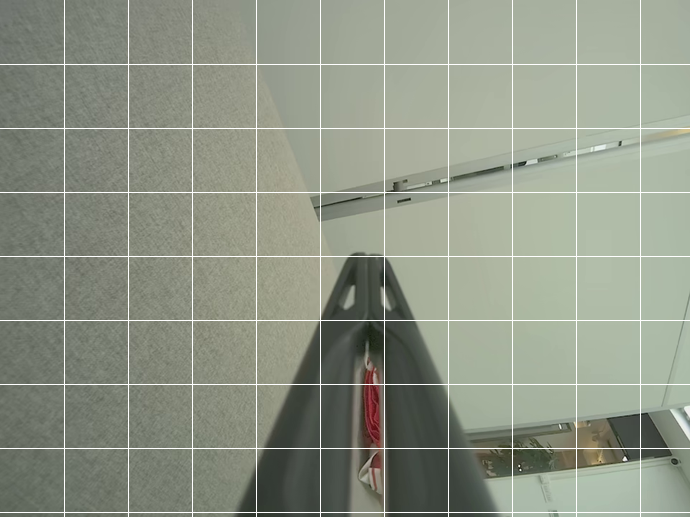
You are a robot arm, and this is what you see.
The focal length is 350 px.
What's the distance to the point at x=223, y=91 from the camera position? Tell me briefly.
Around 29.6 centimeters.

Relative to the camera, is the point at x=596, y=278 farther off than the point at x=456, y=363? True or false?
False

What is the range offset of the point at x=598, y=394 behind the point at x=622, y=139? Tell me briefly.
Around 43.5 centimeters, I think.

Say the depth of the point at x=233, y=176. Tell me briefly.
Maybe 28.4 centimeters.

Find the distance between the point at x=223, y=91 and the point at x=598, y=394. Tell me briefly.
About 142.5 centimeters apart.

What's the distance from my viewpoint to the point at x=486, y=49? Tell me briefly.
The depth is 68.0 centimeters.

